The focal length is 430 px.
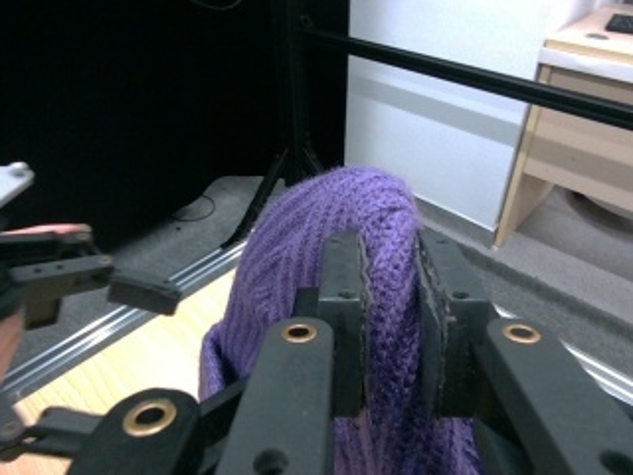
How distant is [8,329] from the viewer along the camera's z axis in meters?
0.220

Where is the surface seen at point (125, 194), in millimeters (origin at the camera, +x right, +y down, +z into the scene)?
(-619, -139, 1452)

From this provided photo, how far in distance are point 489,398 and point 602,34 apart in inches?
55.03

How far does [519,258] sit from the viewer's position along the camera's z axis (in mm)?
1476

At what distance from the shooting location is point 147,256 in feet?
5.267

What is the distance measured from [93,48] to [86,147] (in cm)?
27.2

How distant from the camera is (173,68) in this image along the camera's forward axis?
1370 millimetres

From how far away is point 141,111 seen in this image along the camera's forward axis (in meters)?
1.360

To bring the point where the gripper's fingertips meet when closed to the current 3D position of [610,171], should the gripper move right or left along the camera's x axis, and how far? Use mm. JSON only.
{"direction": "right", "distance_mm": 817}

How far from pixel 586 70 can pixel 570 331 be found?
737 millimetres

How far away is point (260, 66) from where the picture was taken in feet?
5.201

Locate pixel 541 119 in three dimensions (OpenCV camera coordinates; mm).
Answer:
(667, -350, 1222)

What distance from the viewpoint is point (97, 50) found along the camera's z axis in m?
1.193

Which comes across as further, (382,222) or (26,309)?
(26,309)

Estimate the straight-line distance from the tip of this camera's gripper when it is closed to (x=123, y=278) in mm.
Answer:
195

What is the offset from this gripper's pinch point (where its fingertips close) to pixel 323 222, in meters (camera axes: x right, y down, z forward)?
(-0.015, -0.011, 0.026)

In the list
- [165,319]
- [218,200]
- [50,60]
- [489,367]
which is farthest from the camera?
[218,200]

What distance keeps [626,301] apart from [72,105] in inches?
68.47

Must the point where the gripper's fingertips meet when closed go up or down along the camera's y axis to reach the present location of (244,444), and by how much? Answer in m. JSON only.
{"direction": "down", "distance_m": 0.017}

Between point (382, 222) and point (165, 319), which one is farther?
point (165, 319)

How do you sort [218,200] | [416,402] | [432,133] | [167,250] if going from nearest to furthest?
[416,402] → [432,133] → [167,250] → [218,200]

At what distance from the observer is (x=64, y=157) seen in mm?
1253

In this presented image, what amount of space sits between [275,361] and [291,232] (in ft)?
0.299

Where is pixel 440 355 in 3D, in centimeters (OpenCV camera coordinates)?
(2.3, 2.2, 7.7)

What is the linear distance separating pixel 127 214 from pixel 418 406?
1.557 m

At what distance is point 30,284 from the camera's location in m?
0.227

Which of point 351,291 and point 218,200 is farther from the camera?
point 218,200
